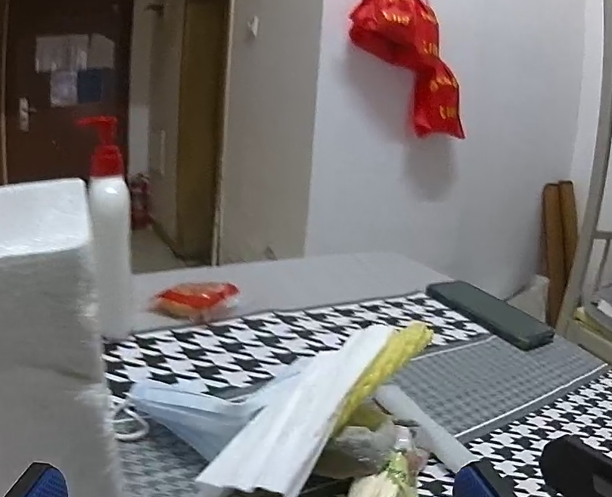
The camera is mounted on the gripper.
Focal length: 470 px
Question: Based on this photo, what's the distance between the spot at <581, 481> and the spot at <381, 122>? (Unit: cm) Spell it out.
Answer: one hundred fifty-four centimetres

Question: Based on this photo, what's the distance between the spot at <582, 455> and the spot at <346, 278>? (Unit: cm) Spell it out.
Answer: forty-nine centimetres

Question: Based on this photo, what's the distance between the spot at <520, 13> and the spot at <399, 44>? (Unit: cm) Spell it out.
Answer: eighty-six centimetres

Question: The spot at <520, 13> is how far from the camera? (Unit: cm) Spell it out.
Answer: one hundred seventy-six centimetres

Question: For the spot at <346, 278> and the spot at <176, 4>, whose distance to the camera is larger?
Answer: the spot at <176, 4>

